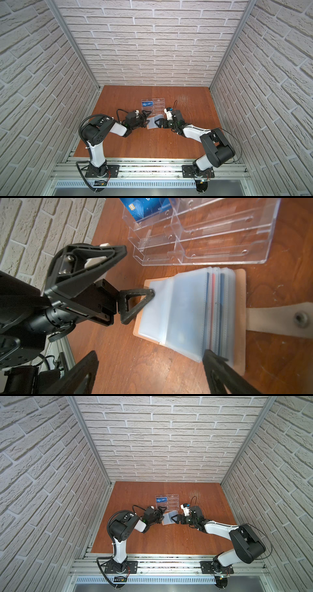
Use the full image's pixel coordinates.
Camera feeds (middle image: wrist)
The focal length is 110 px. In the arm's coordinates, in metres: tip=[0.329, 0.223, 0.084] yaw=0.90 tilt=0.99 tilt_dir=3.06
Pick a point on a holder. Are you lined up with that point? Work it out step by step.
Holder: pixel (186, 308)
Where the gripper would land if it went straight down: (177, 350)
Gap right in the image ≈ 0.016 m
Gap up in the image ≈ 0.044 m
Image right, in the arm's axes = (cos(yaw), sin(yaw)) = (cos(0.90), sin(0.90)) = (0.622, 0.783)
Image up, in the arm's axes = (-sin(yaw), cos(yaw)) = (-0.783, 0.622)
Move = gap right × image right + gap up × image up = 0.016 × (0.622, 0.783) + 0.044 × (-0.783, 0.622) = (-0.024, 0.040) m
New position = tip + move = (0.329, 0.223) + (-0.024, 0.040) = (0.305, 0.263) m
Length of the move = √((-0.024)² + 0.040²) = 0.047 m
Lined up (within 0.02 m)? 0.047 ≥ 0.02, so no
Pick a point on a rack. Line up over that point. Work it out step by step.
Rack: pixel (219, 240)
Where the gripper would land if it went straight down: (177, 350)
Gap right in the image ≈ 0.061 m
Gap up in the image ≈ 0.129 m
Image right, in the arm's axes = (cos(yaw), sin(yaw)) = (cos(0.90), sin(0.90)) = (0.622, 0.783)
Image up, in the arm's axes = (-sin(yaw), cos(yaw)) = (-0.783, 0.622)
Move = gap right × image right + gap up × image up = 0.061 × (0.622, 0.783) + 0.129 × (-0.783, 0.622) = (-0.063, 0.128) m
New position = tip + move = (0.329, 0.223) + (-0.063, 0.128) = (0.266, 0.351) m
Length of the move = √((-0.063)² + 0.128²) = 0.143 m
Already lined up (within 0.02 m)? 0.143 ≥ 0.02, so no
